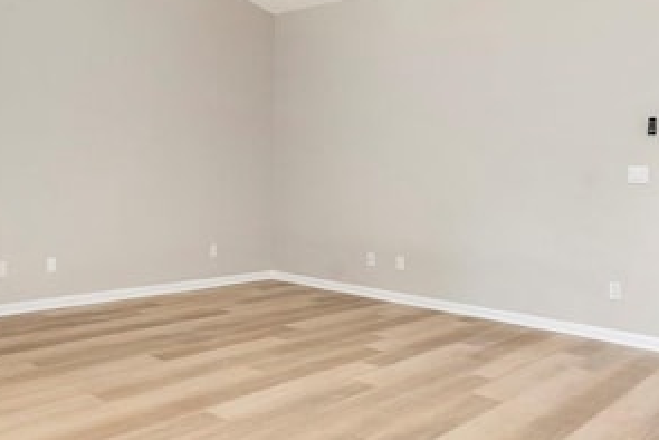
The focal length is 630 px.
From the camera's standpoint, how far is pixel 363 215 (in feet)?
21.1

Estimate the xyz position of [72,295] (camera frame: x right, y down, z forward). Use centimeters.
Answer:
(-226, 66, 527)

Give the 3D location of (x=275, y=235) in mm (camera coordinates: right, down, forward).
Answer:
(-655, 162, 7178)

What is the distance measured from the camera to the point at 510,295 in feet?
18.1

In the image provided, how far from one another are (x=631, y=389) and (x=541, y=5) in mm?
2958

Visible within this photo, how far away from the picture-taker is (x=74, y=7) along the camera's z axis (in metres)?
5.10

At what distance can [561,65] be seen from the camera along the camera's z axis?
5180 millimetres

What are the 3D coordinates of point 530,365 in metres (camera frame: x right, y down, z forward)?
(1.23, 0.90, 4.31)

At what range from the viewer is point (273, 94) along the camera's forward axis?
7093 mm

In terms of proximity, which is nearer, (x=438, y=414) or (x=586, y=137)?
(x=438, y=414)

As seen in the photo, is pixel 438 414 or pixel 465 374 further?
pixel 465 374

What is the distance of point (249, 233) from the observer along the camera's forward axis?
6919 millimetres

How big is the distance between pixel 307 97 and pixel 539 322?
319cm

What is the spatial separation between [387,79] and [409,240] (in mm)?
1566

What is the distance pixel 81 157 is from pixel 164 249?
4.12 feet

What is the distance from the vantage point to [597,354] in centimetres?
468

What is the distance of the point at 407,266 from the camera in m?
6.13

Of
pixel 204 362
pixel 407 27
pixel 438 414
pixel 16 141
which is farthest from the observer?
pixel 407 27

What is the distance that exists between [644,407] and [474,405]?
91 centimetres

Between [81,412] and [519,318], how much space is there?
12.0 ft

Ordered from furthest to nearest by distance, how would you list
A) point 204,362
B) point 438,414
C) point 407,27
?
point 407,27
point 204,362
point 438,414

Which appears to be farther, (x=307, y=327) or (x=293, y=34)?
(x=293, y=34)

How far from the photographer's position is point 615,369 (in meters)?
4.34
